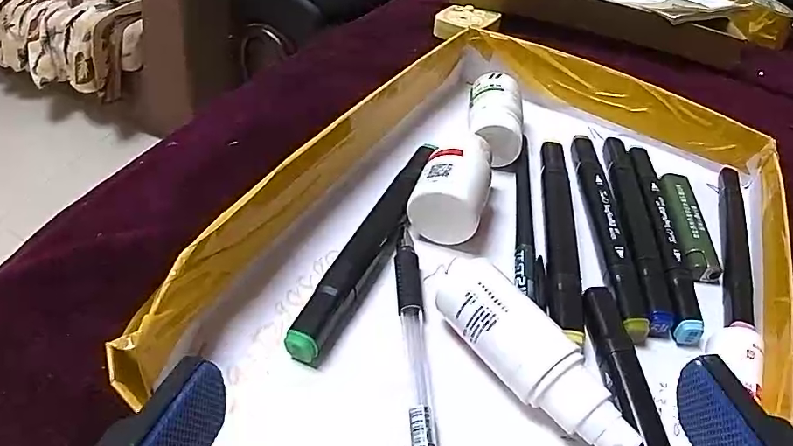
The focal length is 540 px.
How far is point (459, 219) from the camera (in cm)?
24.5
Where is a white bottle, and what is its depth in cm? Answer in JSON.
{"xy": [508, 343], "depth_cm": 19.3}
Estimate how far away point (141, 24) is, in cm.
126.6
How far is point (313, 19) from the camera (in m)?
1.267
